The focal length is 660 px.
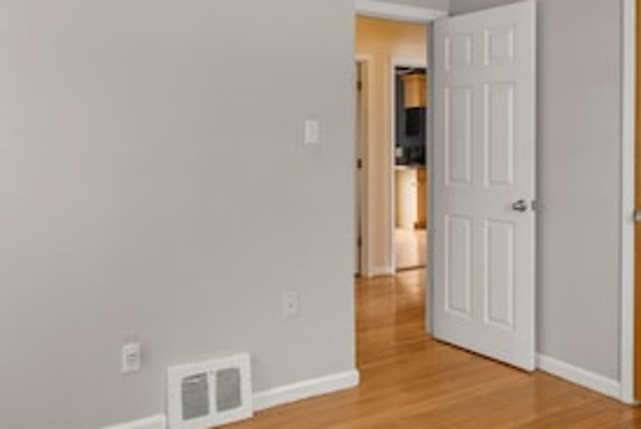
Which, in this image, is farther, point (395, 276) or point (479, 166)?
point (395, 276)

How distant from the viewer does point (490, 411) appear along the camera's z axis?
3.19m

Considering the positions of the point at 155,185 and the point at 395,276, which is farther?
the point at 395,276

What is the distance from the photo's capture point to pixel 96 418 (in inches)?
114

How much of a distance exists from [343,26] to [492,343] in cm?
202

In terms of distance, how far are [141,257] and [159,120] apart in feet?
1.97

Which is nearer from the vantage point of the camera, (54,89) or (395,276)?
(54,89)

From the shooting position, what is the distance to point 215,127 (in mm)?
3051

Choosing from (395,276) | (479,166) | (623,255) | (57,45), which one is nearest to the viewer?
(57,45)

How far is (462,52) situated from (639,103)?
1186 millimetres

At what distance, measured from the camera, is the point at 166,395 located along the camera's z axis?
3024 mm

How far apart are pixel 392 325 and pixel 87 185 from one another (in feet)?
8.38

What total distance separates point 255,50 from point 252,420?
1.73 meters

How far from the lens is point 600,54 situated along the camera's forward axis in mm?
3214

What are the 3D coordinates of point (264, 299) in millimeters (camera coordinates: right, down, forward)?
(-260, 398, 3267)

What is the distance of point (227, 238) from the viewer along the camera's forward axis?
313 cm

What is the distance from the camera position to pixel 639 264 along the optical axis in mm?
3140

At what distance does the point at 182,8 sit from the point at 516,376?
2.57 meters

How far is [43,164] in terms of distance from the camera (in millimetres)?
2678

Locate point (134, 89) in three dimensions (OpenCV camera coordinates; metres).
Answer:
(-0.79, -0.54, 2.84)

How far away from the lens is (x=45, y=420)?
2795 mm

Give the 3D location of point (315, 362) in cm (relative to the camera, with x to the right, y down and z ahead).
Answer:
(-1, 74, 345)

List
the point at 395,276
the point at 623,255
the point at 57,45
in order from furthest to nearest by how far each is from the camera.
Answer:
the point at 395,276 → the point at 623,255 → the point at 57,45
